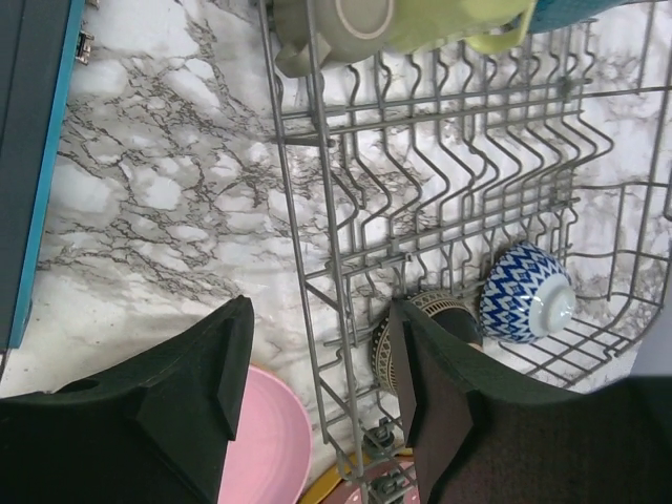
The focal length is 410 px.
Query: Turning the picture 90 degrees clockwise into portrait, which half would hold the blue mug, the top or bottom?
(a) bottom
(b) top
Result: (a) bottom
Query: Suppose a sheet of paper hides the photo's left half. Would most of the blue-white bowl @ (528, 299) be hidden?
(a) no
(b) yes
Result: (a) no
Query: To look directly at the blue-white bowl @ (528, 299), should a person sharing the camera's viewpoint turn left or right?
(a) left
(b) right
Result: (b) right
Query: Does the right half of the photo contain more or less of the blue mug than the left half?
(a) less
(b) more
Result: (b) more
